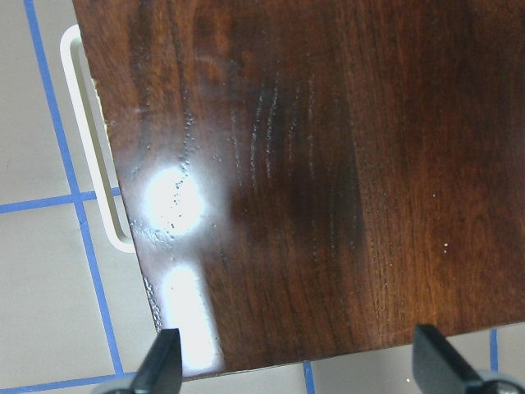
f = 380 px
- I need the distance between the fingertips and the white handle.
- approximately 24.5 cm
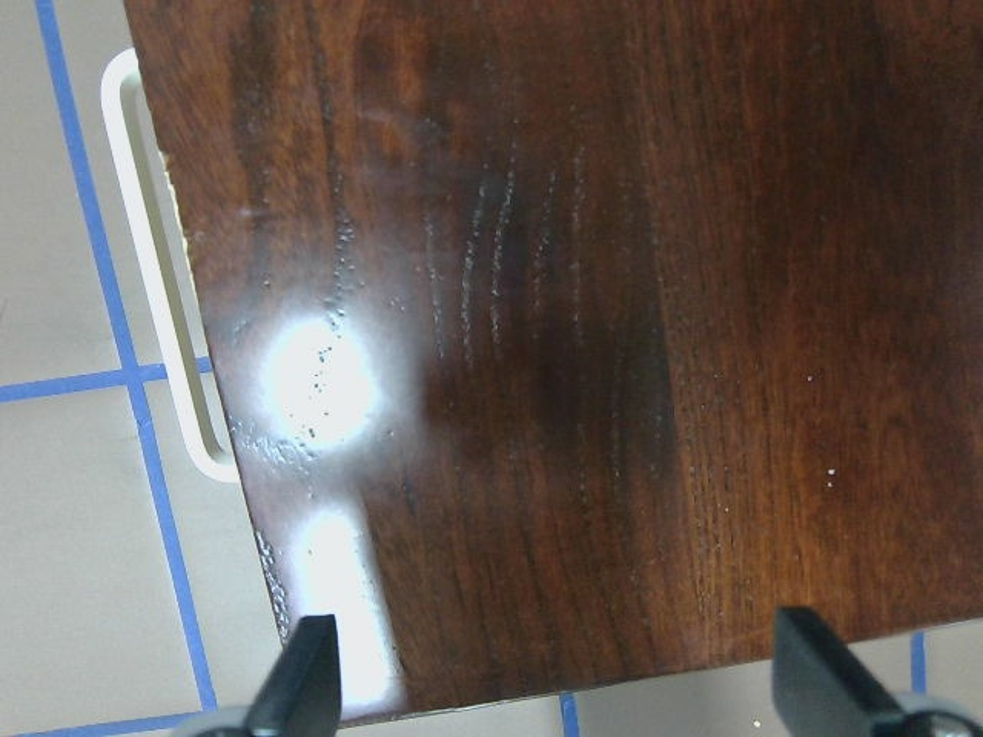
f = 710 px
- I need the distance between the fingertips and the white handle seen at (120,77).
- approximately 24.4 cm
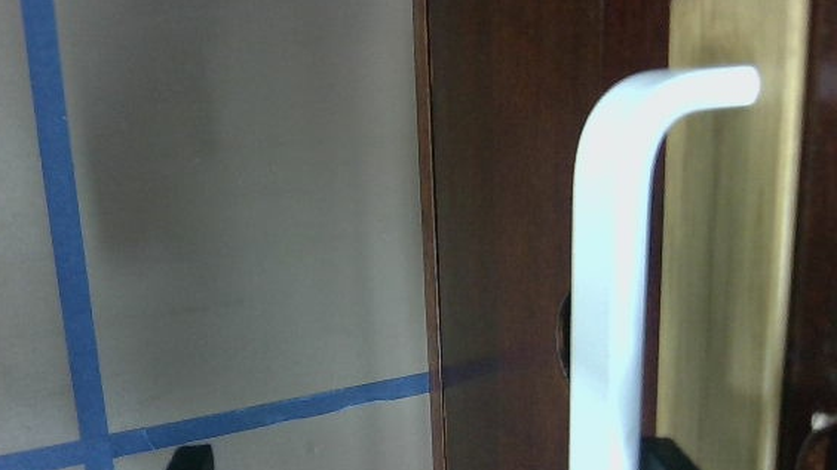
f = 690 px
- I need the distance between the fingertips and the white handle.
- approximately 8.8 cm
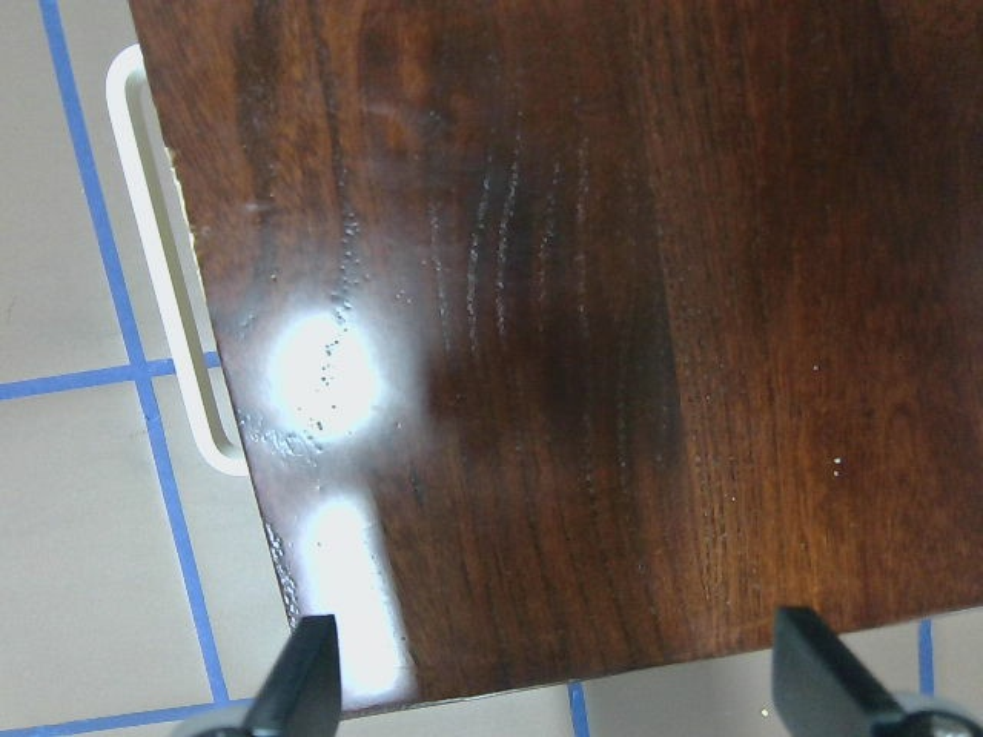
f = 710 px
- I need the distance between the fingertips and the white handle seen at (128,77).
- approximately 24.4 cm
